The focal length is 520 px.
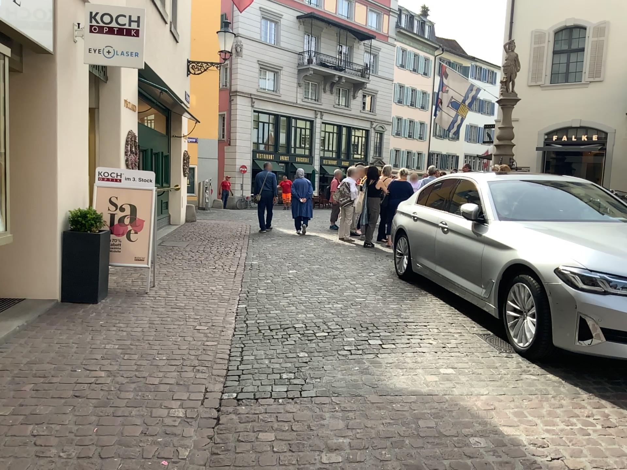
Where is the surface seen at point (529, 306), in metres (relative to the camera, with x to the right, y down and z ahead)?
(1.62, 0.52, 3.83)

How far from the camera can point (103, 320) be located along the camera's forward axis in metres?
4.51

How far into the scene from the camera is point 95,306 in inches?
196

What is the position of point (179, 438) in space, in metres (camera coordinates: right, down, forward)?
(-0.66, 1.04, 2.66)

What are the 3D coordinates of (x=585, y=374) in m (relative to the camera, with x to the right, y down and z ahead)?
(1.84, 0.93, 3.46)

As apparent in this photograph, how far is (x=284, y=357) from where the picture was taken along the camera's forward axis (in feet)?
12.5

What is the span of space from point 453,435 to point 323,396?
81 cm

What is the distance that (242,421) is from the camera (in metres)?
2.85

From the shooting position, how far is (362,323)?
15.4 feet

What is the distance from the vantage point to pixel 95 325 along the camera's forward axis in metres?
4.36

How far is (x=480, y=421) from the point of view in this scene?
9.39ft

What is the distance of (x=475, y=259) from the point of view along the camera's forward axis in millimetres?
4746

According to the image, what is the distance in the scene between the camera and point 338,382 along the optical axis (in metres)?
3.39

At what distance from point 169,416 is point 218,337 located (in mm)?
1360

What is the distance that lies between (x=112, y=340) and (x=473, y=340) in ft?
9.42

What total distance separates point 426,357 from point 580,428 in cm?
122
